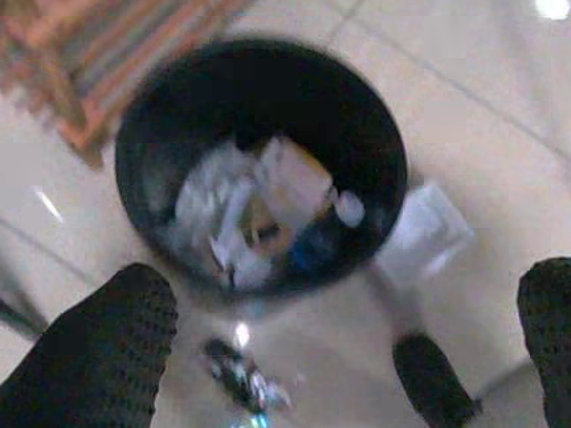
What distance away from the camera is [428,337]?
2.169 ft

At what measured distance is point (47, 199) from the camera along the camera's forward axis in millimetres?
663

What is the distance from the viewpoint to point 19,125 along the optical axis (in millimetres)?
683

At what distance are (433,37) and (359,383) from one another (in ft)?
1.684

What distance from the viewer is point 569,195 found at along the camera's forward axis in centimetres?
74.9

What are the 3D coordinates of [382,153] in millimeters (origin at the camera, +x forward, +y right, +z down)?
(506, 90, -56)

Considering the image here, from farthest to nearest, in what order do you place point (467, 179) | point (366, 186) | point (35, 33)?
point (467, 179), point (366, 186), point (35, 33)

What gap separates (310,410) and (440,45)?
552 mm

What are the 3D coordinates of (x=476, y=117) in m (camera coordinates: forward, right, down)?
(0.771, 0.271, -0.137)

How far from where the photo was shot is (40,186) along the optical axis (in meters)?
0.667

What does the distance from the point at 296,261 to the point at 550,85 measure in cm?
51.0

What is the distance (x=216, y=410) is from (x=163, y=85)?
1.192 ft

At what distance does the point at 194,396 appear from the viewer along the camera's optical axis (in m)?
0.612

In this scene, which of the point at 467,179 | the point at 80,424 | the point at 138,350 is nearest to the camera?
the point at 80,424

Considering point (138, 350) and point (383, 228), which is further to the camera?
point (383, 228)

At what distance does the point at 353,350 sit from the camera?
649 mm

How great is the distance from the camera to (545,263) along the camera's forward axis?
0.093 m

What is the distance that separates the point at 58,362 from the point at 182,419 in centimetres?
58.3

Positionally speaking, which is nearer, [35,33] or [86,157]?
[35,33]

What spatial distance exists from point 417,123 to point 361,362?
33.8cm

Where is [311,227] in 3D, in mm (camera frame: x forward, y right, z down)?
(578, 28, 15)

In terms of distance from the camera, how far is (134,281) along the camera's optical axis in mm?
91
